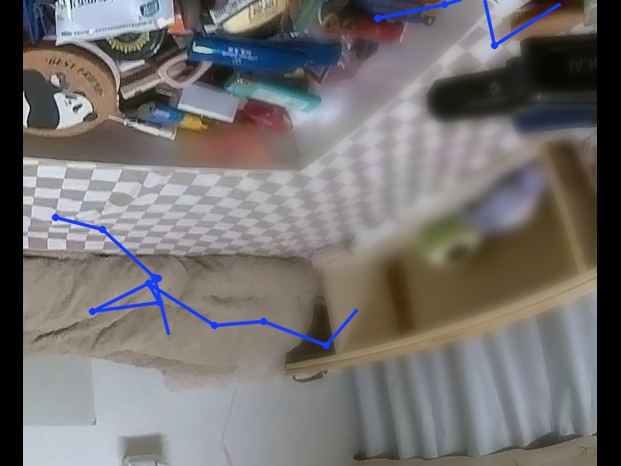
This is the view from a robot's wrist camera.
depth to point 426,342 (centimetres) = 97.5
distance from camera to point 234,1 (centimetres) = 22.6
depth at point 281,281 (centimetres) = 115.1
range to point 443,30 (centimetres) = 30.6
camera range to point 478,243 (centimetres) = 106.1
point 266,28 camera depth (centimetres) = 28.4
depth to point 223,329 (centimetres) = 109.3
